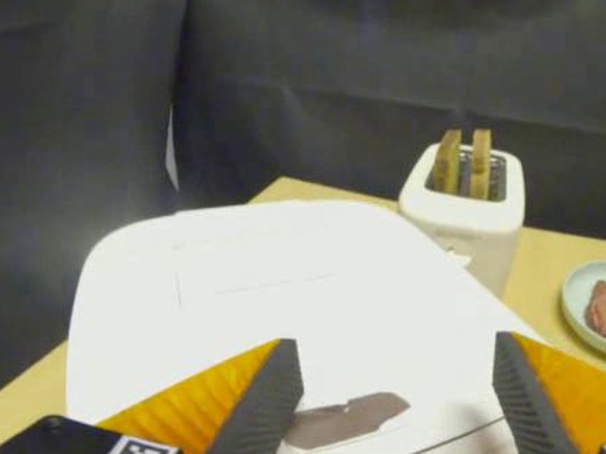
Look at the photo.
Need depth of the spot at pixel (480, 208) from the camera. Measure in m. 0.441 metres
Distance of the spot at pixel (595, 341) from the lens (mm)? 450 millimetres
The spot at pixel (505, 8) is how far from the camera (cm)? 60.2 centimetres
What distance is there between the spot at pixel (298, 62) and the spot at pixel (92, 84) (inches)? 16.4 inches
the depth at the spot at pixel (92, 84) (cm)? 73.8 centimetres
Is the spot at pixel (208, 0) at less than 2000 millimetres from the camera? Yes
